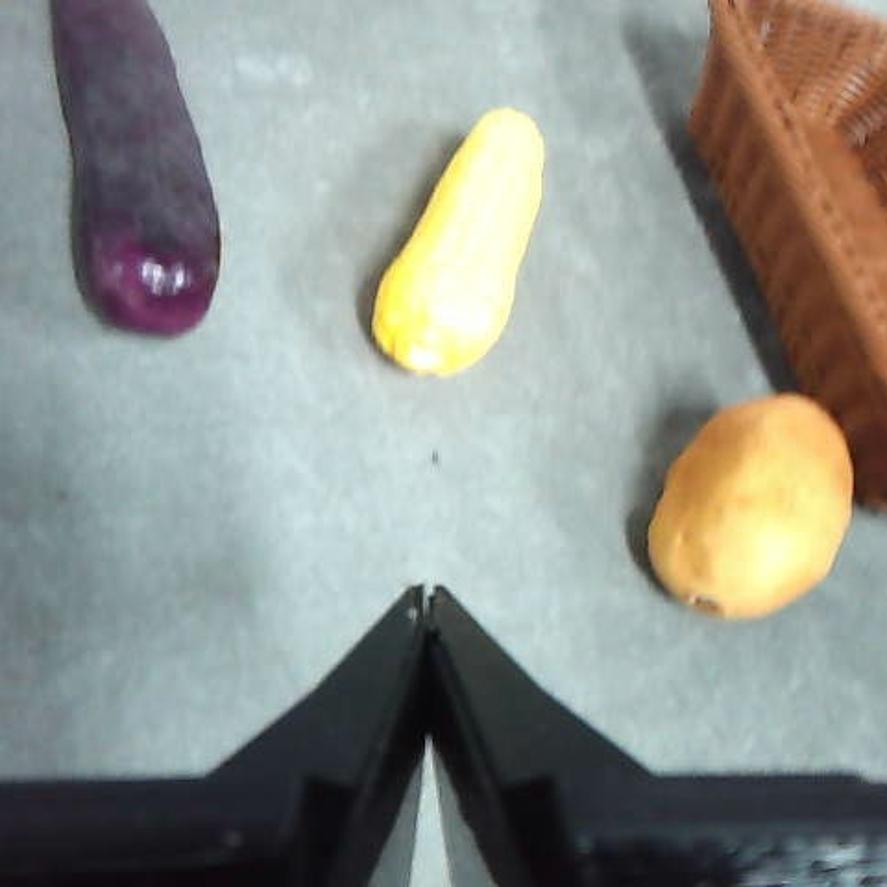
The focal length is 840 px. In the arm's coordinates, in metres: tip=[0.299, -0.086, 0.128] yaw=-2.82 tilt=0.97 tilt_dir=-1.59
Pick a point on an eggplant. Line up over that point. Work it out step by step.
Eggplant: pixel (137, 176)
Where the gripper would land: (238, 746)
Gap right in the picture ≈ -0.056 m
Gap up in the picture ≈ 0.142 m
Picture right, in the arm's axes = (cos(yaw), sin(yaw)) = (cos(-2.82), sin(-2.82)) = (-0.949, -0.316)
Picture up, in the arm's axes = (-sin(yaw), cos(yaw)) = (0.316, -0.949)
Move = gap right · picture right + gap up · picture up = -0.056 · (-0.949, -0.316) + 0.142 · (0.316, -0.949) = (0.098, -0.117) m
New position = tip + move = (0.299, -0.086) + (0.098, -0.117) = (0.397, -0.203) m
Length of the move = √(0.098² + (-0.117)²) = 0.153 m
Lined up to begin with (within 0.02 m)? 0.153 ≥ 0.02, so no
